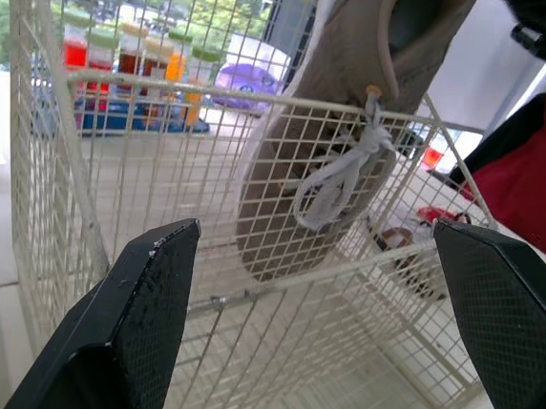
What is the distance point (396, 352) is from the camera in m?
0.323

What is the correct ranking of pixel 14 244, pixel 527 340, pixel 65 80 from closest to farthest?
pixel 527 340, pixel 65 80, pixel 14 244

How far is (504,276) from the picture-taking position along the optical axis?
7.0cm

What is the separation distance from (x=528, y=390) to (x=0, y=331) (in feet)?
0.843

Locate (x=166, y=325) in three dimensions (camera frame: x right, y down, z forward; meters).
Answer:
(-0.021, 0.024, 0.076)

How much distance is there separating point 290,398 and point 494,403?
0.668 ft

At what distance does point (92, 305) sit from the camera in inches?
2.45

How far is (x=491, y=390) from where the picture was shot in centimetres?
7.3

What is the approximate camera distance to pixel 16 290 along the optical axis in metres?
0.245

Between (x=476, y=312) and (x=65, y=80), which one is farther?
(x=65, y=80)

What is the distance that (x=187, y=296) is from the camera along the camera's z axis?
9.5 cm

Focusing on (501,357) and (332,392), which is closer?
(501,357)

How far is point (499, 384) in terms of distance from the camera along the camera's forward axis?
7.0 centimetres

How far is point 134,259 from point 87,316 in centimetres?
1.4

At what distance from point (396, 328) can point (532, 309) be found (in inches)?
11.61

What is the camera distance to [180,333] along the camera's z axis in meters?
0.087

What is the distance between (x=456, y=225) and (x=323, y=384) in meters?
0.214

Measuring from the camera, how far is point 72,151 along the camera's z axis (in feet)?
0.362

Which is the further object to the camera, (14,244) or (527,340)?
(14,244)

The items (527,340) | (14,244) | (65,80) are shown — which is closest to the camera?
(527,340)

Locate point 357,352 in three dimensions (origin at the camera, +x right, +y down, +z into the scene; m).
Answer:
(0.069, 0.121, 0.306)

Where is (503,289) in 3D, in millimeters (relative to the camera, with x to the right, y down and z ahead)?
(43, 16, 69)
